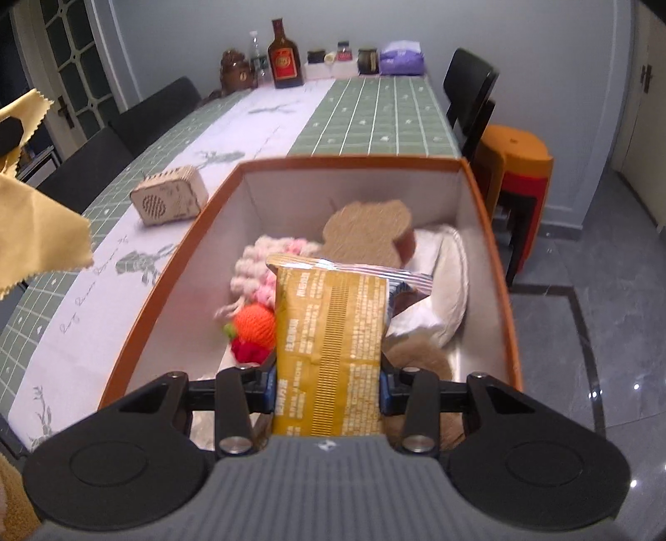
Please compute the straight-line distance between the green checked tablecloth located at (375, 121) and the orange knitted ball located at (255, 320).
(a) 24 cm
(b) 51 cm
(b) 51 cm

Please compute the straight-line distance between the gold snack packet located at (328, 333) and the orange-rimmed box located at (495, 266).
(a) 22 cm
(b) 11 cm
(c) 5 cm
(d) 44 cm
(b) 11 cm

Please compute the straight-line distance between the spot at pixel (566, 282) and the white pouch located at (440, 291).
(a) 238 cm
(b) 36 cm
(c) 67 cm
(d) 127 cm
(d) 127 cm

Please compute the straight-line distance between the brown bear-shaped sponge located at (366, 233) and the small wooden speaker located at (169, 200).
(a) 12 cm
(b) 32 cm
(c) 19 cm
(b) 32 cm

Please compute the straight-line distance between the spot at pixel (196, 61) and the spot at pixel (463, 287).
(a) 128 cm
(b) 64 cm
(a) 128 cm

Please compute the straight-line distance between the spot at pixel (511, 228) and the spot at pixel (141, 220).
(a) 490 cm
(b) 139 cm
(c) 261 cm
(d) 919 cm
(b) 139 cm

how far away is the spot at pixel (257, 456) from the spot at pixel (557, 321)
(a) 129 cm
(b) 218 cm
(a) 129 cm

